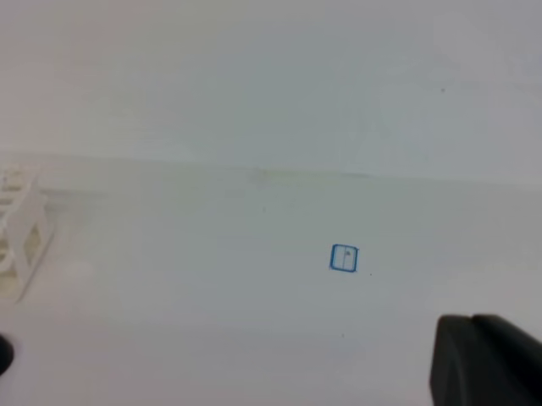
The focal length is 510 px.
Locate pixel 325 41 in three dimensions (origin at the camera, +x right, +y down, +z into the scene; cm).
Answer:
(5.7, -15.8, 46.1)

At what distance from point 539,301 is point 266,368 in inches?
9.14

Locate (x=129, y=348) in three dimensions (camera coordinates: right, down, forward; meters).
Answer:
(-0.094, 0.093, 0.369)

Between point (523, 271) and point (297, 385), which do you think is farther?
point (523, 271)

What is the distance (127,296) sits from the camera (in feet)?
1.329

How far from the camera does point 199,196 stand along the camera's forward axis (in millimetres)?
509

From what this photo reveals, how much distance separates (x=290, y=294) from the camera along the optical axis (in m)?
0.415

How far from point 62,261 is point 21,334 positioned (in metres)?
0.075

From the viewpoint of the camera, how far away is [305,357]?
1.216 feet

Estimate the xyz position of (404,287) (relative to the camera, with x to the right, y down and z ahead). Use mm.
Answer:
(118, 57, 427)

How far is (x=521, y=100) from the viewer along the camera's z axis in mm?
486

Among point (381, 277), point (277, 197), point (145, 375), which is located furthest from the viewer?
point (277, 197)

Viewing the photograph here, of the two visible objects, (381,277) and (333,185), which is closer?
(381,277)

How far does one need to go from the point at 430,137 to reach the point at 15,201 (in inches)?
15.04

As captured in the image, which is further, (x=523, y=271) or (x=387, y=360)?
(x=523, y=271)

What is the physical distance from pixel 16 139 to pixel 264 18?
0.291 m

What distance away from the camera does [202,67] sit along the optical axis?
485 mm

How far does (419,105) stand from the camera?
0.496 m

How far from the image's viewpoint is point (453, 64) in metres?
0.469

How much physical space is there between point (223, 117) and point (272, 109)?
0.161 feet

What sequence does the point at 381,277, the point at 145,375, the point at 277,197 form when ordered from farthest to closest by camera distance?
the point at 277,197
the point at 381,277
the point at 145,375

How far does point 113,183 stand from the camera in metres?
0.516

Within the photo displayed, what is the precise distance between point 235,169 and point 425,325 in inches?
9.95
